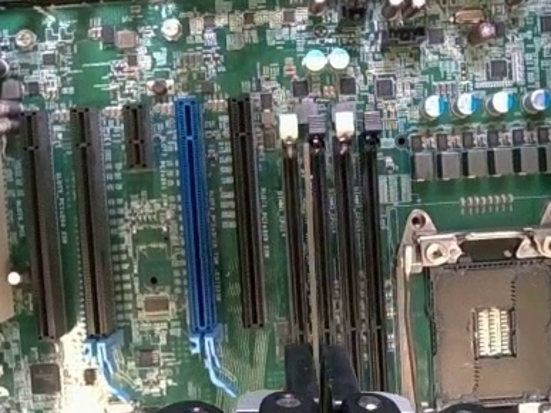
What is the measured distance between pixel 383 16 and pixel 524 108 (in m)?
0.07

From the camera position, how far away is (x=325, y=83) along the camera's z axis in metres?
0.23

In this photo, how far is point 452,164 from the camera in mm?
221

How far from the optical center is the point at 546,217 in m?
0.23

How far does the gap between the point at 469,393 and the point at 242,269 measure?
106 mm

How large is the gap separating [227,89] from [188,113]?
0.064ft

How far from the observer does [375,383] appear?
0.23 metres

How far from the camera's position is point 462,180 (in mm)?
227

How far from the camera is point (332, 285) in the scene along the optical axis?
0.23 metres

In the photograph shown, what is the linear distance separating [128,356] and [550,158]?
18.7cm

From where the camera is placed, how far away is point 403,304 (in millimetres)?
228

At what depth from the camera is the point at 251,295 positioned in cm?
22.3

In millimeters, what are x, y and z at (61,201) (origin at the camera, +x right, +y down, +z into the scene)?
(-87, -2, 227)

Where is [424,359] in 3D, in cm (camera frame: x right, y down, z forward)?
(6.1, 6.2, 22.8)

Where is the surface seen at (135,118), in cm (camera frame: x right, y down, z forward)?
(-5.4, -3.4, 21.7)

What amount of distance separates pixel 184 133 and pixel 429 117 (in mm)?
97

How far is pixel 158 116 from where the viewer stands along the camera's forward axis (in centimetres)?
22.6

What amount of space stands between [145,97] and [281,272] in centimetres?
8.9
